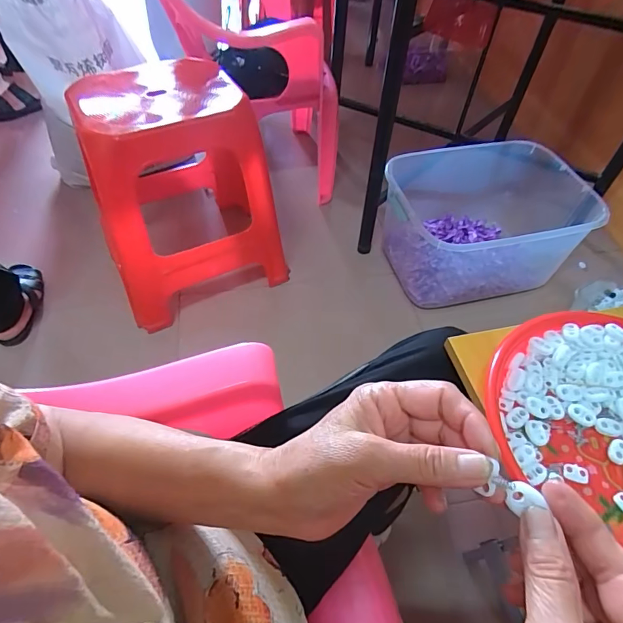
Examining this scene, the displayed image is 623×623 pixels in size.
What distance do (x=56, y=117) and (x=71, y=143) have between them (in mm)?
76

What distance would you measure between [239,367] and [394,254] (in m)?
0.820

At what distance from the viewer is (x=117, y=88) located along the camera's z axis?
83.0 centimetres

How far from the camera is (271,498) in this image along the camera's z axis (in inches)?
8.92

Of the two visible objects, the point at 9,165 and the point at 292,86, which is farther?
the point at 9,165

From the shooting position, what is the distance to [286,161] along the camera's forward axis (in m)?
1.451

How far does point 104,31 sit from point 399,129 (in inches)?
31.37

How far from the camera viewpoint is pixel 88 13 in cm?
97.0

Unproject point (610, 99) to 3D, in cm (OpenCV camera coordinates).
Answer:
(84.6, -60.0, 119.1)

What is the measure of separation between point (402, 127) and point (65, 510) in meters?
1.249

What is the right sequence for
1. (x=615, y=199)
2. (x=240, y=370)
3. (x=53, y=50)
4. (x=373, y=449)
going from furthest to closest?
(x=615, y=199) → (x=53, y=50) → (x=240, y=370) → (x=373, y=449)

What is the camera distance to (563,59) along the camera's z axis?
1.262m

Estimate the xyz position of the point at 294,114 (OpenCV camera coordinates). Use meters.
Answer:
(-0.059, -0.667, 1.428)

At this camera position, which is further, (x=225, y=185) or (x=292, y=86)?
(x=225, y=185)

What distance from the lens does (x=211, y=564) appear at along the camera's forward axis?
0.976 ft

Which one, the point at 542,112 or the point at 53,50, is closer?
the point at 53,50

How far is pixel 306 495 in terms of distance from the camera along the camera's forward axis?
0.214m

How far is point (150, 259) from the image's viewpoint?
891mm

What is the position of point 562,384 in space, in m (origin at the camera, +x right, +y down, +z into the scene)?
(0.228, 0.066, 0.382)

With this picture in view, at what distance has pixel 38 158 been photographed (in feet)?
5.778

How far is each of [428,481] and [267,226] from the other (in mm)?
845

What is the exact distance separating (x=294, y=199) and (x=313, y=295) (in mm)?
421

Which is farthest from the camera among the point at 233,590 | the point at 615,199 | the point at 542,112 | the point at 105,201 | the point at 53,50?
the point at 542,112
